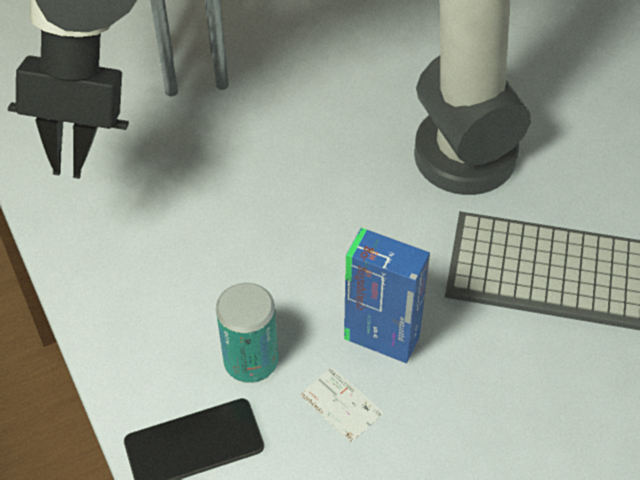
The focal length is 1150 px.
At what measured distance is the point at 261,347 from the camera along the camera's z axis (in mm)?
1292

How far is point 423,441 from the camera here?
4.292 feet

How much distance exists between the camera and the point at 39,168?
1.55 metres

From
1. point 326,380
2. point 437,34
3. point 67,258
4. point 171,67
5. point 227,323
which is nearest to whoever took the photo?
point 227,323

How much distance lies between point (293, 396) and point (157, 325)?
0.637 ft

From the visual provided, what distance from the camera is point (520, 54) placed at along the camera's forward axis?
1.67m

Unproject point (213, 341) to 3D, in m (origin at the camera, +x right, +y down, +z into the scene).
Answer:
(-0.129, 0.123, 1.388)

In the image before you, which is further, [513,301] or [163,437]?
[513,301]

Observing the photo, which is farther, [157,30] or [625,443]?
[157,30]

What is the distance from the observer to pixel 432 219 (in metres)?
1.50

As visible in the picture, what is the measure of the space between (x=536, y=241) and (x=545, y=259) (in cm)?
3.1

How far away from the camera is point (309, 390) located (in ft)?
4.42

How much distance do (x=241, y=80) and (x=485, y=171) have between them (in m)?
0.39

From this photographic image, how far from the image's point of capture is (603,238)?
4.771 ft

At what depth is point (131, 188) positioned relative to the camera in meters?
1.53

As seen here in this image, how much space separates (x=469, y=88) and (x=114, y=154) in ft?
1.63

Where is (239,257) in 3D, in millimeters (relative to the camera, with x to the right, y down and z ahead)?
(-103, 22, 1461)
